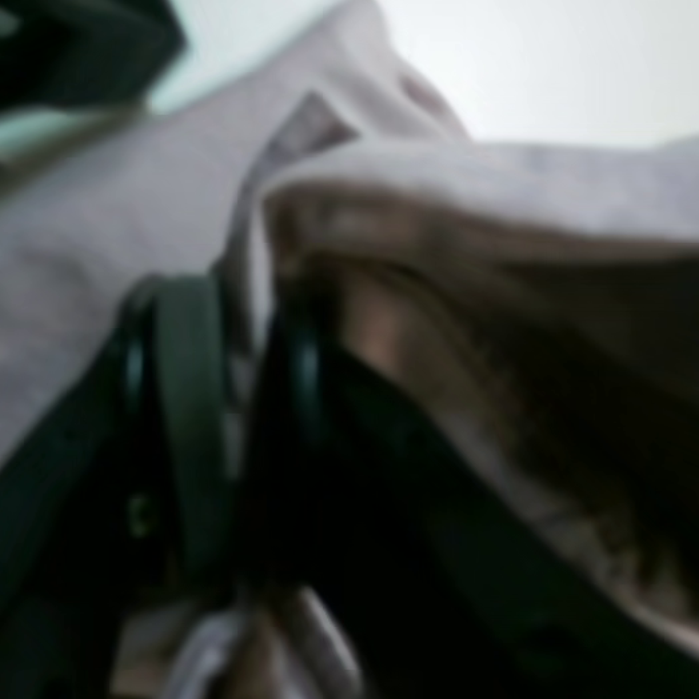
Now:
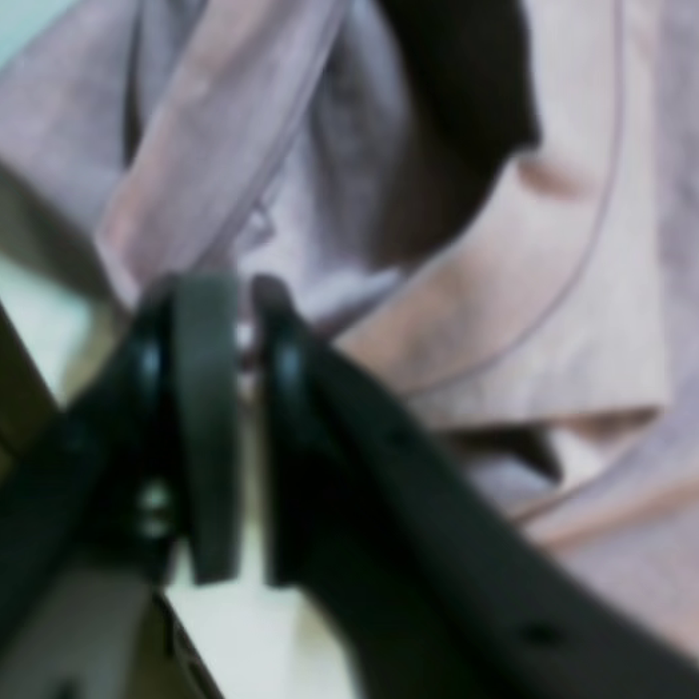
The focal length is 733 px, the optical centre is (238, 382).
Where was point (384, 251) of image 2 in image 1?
hidden
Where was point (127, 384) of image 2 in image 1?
on the gripper
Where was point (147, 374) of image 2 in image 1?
on the gripper
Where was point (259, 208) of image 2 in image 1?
hidden
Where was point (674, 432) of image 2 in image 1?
hidden
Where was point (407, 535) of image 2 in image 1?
on the gripper
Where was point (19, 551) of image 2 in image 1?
on the gripper
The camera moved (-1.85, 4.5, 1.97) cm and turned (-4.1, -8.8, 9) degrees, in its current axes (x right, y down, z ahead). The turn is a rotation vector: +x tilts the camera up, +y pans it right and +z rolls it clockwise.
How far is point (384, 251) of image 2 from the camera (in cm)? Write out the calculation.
Match in image 1: hidden, so can't triangulate
Estimated depth ≈ 17.2 cm
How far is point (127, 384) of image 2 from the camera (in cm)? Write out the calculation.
Match in image 1: it moves with the camera, so can't triangulate
Estimated depth ≈ 9.3 cm
